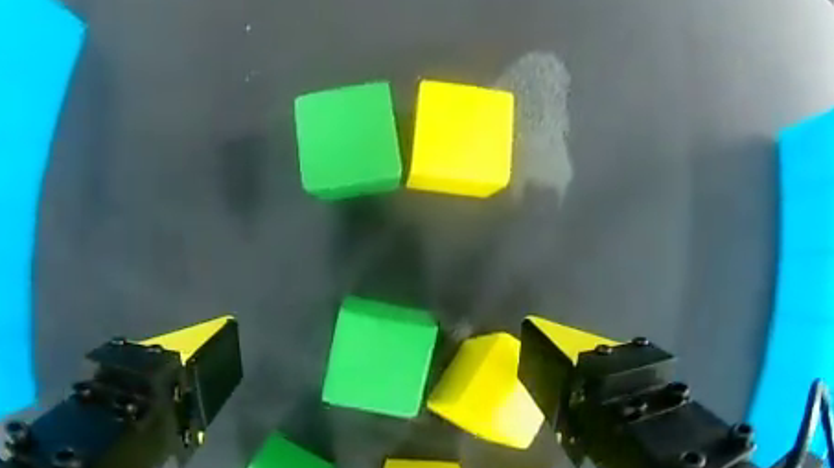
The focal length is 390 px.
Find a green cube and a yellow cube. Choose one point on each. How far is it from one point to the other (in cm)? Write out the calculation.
Green cube: at (383, 343), depth ≈ 9.9 cm
Yellow cube: at (464, 122), depth ≈ 11.1 cm
Difference across the image ≈ 6.5 cm
Depth difference = 11.1 - 9.9 = 1.2 cm
Distance = sqrt(difference across the image^2 + depth difference^2) = sqrt(6.5^2 + 1.2^2) = 6.6 cm
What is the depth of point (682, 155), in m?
0.137
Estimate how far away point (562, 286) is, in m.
0.131
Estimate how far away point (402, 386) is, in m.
0.097
